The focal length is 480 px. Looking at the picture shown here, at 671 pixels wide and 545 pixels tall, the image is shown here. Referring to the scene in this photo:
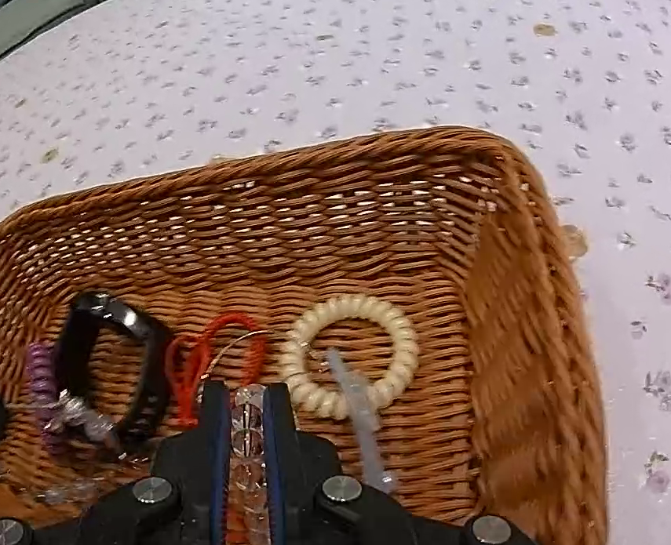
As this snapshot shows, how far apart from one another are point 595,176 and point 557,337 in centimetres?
17.7

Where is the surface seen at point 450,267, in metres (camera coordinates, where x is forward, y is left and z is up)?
(0.213, -0.052, 0.002)

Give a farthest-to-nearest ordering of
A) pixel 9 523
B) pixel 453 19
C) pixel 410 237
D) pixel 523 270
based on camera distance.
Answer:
pixel 453 19 → pixel 410 237 → pixel 523 270 → pixel 9 523

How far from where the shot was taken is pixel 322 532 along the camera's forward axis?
7.4cm

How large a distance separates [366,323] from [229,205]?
8.3 cm

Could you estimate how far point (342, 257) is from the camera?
0.223m

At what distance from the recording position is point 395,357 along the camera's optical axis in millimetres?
184

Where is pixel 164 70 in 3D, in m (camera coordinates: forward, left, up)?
(0.452, 0.173, 0.215)

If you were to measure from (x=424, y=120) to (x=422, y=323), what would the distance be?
158 mm

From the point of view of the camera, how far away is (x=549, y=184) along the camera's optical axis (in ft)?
0.836

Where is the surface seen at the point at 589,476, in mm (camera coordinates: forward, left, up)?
(103, -67, -50)

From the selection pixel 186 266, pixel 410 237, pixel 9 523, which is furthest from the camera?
pixel 186 266

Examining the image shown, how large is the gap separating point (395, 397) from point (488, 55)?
0.312 m

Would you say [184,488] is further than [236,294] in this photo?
No

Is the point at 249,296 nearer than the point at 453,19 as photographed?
Yes

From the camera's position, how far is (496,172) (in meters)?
0.182

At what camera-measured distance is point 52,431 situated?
16.3 cm

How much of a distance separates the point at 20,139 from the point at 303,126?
1.152ft

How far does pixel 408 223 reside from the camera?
214 millimetres

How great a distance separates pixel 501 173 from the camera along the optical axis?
0.178 m

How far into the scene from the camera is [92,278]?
25.1 centimetres

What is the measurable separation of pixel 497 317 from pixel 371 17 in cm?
38.7
